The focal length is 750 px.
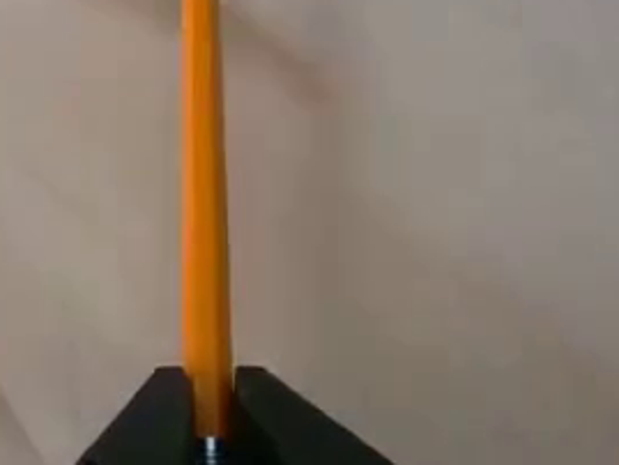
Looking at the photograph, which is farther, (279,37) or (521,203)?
(279,37)

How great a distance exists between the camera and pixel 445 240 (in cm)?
13.6

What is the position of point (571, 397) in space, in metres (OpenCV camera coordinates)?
(0.038, 0.025, 0.120)

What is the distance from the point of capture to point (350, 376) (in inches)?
4.71

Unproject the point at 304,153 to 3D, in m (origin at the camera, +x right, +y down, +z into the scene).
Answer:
(-0.002, -0.015, 0.145)

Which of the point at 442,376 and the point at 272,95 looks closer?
the point at 442,376

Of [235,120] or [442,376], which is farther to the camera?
[235,120]

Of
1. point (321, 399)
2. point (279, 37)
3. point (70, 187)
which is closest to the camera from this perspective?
point (321, 399)

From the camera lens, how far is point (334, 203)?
13.9 cm

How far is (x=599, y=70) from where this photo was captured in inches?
6.32

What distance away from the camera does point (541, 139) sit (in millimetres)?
150

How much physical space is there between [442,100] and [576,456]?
0.235ft

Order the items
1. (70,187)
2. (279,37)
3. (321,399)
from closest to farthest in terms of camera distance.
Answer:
(321,399) → (70,187) → (279,37)

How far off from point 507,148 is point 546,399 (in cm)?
4.9

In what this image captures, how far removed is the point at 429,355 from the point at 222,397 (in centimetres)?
3.9

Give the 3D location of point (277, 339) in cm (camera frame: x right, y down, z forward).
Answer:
(-0.6, 1.7, 12.2)

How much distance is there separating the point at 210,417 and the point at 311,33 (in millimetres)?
98

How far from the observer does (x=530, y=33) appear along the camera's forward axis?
0.166 meters

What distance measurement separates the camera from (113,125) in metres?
0.148

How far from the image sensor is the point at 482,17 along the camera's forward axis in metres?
0.169

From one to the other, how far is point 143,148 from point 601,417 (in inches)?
3.57

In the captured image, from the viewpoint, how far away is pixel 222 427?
0.312 ft
